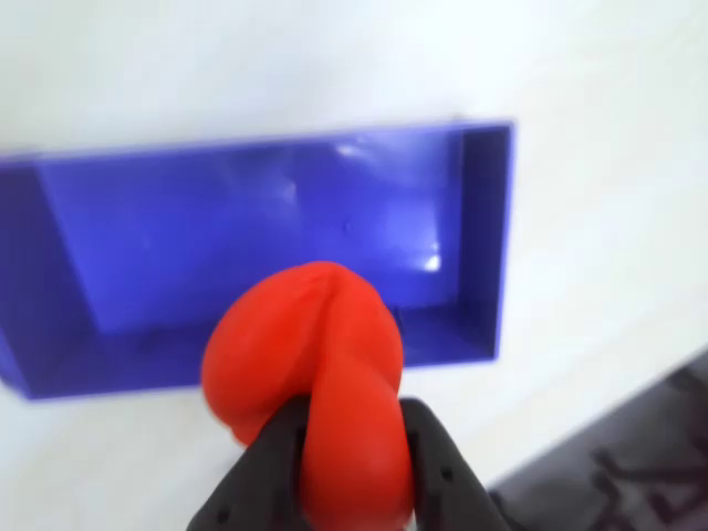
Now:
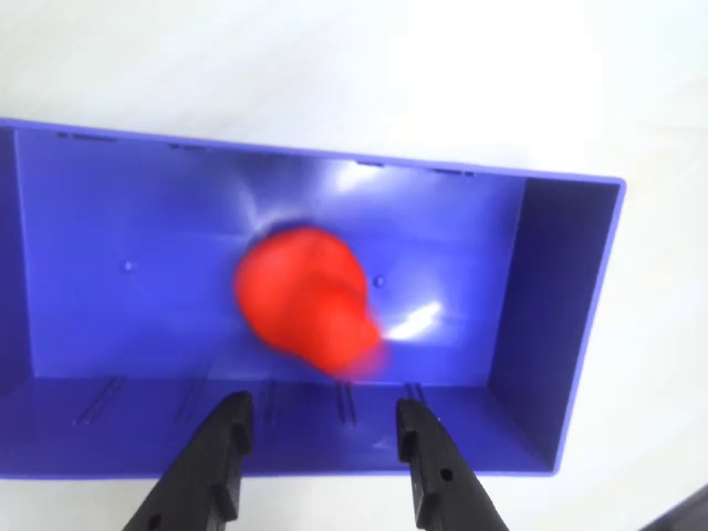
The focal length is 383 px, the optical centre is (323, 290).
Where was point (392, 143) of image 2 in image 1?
[363, 107]
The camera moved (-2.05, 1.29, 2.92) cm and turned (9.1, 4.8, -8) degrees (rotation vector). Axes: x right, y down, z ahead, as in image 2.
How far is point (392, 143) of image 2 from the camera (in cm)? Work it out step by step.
Match in image 1: (363, 107)
Lens distortion: small
With the camera's turn undone = (363, 107) rotated by (-9.1, -4.8, 8) degrees = (349, 182)
Disparity in x = 349 − 392 = -43 px
Pixels from centre = 349 − 323 = 26 px
Depth = (focal length × move right − pixels from centre × move ahead) / disparity = (383 × (-2.05) − 26 × 2.92) / (-43) = (-785.15 − 75.92) / (-43) = -861.07 / (-43) = 20.0 cm
